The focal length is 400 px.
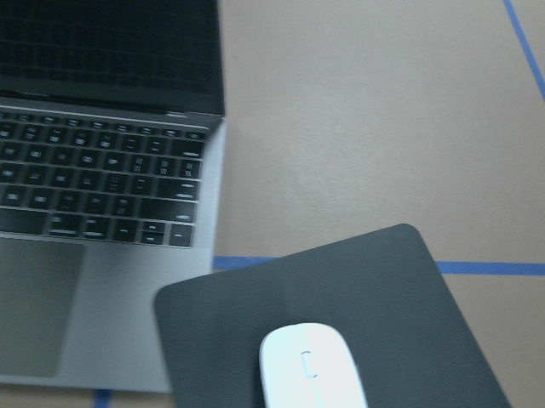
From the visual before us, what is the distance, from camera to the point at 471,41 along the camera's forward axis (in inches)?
16.83

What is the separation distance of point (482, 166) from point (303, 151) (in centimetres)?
16.1

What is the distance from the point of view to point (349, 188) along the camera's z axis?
32.6 centimetres

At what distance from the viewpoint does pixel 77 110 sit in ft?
1.062

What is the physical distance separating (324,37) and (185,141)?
0.627 ft

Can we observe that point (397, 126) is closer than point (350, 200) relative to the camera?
No

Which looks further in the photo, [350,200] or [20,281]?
[350,200]

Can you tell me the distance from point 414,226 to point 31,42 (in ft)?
1.008

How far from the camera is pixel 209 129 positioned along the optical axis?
0.331 meters

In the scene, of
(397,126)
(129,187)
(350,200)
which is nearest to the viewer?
(129,187)

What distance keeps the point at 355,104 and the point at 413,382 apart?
238 mm

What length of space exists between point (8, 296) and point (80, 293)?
45 mm

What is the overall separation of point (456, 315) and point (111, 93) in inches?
12.25

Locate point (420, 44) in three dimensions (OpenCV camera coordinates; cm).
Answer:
(15.5, -17.0, 41.5)

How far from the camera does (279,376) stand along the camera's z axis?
0.240m

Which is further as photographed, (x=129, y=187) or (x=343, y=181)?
(x=343, y=181)

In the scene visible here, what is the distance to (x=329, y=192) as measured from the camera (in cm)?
32.2

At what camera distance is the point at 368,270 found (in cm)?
29.4

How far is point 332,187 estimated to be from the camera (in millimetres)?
324

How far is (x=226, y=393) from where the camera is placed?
0.811 ft

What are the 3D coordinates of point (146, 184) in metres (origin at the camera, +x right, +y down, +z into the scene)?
(-0.095, -0.016, 0.300)

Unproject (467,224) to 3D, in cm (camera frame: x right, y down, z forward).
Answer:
(15.9, 1.6, 32.3)

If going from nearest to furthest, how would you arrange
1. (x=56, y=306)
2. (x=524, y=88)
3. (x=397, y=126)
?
(x=56, y=306) → (x=397, y=126) → (x=524, y=88)
